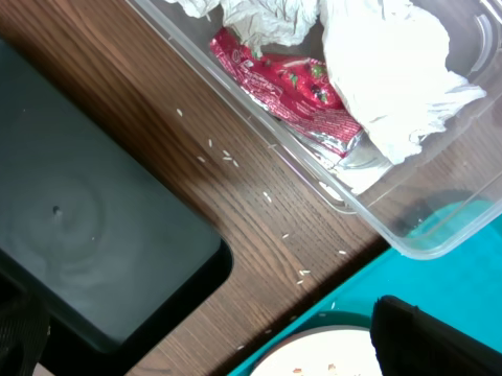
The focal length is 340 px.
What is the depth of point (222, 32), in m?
0.23
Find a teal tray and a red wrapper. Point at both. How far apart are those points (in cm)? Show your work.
Teal tray: pixel (476, 287), depth: about 29.1 cm
Red wrapper: pixel (283, 79), depth: about 23.5 cm
Difference in the image plane: about 24.1 cm
Depth difference = 29.1 - 23.5 = 5.6 cm
Total distance = sqrt(difference in the image plane^2 + depth difference^2) = sqrt(24.1^2 + 5.6^2) = 24.7 cm
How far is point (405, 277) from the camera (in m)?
0.29
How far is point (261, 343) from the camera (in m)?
0.32
